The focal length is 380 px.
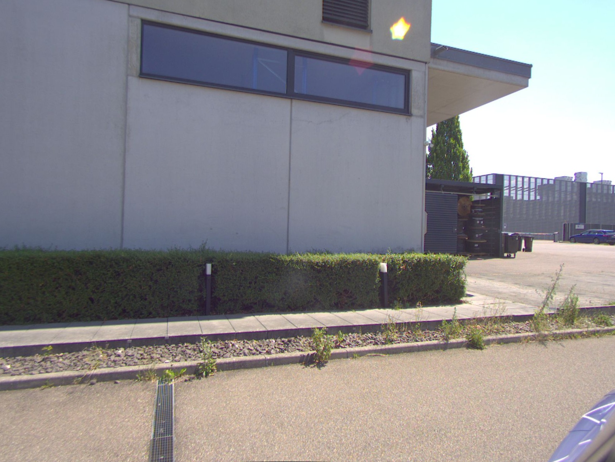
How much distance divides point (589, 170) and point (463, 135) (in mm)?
58547

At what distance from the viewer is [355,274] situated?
6.34 meters

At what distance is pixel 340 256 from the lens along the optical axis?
248 inches

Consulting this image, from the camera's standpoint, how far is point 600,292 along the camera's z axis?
28.2 ft

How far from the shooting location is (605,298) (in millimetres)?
8024

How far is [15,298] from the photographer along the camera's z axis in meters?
4.69

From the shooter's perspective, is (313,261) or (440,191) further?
(440,191)

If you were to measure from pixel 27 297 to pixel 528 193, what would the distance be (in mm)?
63705

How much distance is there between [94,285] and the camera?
4991 millimetres

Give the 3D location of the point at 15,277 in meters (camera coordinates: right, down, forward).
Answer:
(-3.71, 0.58, 4.68)

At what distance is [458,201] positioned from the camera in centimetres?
1858

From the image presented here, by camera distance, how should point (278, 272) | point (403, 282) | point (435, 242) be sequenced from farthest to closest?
point (435, 242), point (403, 282), point (278, 272)

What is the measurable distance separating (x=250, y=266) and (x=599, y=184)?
7362 cm

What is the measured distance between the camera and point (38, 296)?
4776 millimetres

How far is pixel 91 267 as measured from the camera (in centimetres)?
496

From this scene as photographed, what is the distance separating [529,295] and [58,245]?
8721 mm

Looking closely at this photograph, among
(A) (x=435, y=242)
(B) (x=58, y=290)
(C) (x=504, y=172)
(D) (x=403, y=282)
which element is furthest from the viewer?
(C) (x=504, y=172)

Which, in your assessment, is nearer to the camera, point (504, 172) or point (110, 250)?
point (110, 250)

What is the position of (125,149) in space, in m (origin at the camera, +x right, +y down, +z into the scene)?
(-3.04, -1.31, 6.21)

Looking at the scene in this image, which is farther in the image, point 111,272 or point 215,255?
point 215,255

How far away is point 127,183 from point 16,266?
2.09 meters

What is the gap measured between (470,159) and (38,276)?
964 inches

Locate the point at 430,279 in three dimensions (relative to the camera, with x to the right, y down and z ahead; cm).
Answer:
(218, 83, 691)
